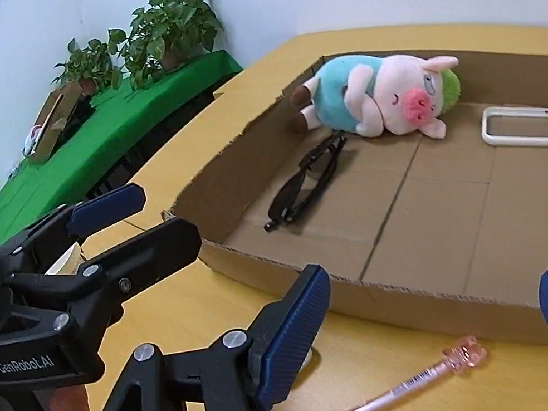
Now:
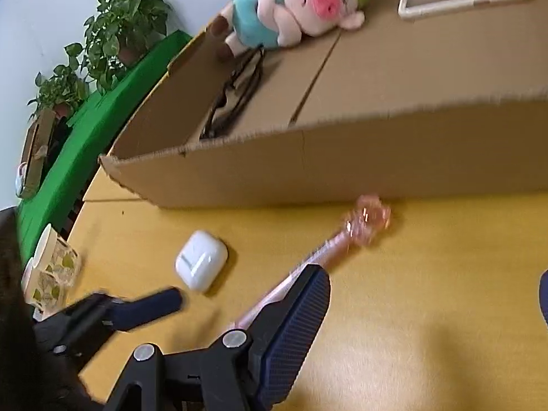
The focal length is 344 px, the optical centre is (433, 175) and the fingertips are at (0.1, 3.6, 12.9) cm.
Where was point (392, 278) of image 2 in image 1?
[474, 402]
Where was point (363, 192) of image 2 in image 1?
[463, 334]
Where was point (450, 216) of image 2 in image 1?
[533, 359]
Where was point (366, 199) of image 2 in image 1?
[467, 339]
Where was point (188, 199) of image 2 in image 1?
[252, 281]
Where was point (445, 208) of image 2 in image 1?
[530, 352]
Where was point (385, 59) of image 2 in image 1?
[470, 188]
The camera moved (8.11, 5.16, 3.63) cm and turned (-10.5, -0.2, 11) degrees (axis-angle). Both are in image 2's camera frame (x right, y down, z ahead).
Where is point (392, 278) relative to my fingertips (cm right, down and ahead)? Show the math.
Same point in image 1: (474, 402)
Lens distortion: too large to triangulate
Depth ≈ 18.2 cm
Right of the camera ≈ -2.3 cm
Down from the camera ≈ 5.7 cm
From the fingertips = (right, down, depth) - fingertips = (-2.3, 5.7, 18.2) - (0.1, 3.6, 12.9) = (-2.4, 2.1, 5.3) cm
Would closing now pinch that exact spot? no
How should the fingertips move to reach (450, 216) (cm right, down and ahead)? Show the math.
Same point in image 1: (533, 359)
Lens distortion: too large to triangulate
Depth ≈ 19.8 cm
Right of the camera = (x - centre x) × depth / focal length = (450 - 433) × 19.8 / 344 = 1.0 cm
Down from the camera = (y - centre y) × depth / focal length = (216 - 175) × 19.8 / 344 = 2.4 cm
From the fingertips = (right, down, depth) - fingertips = (1.0, 2.4, 19.8) - (0.1, 3.6, 12.9) = (0.9, -1.2, 6.9) cm
Would closing now pinch that exact spot? no
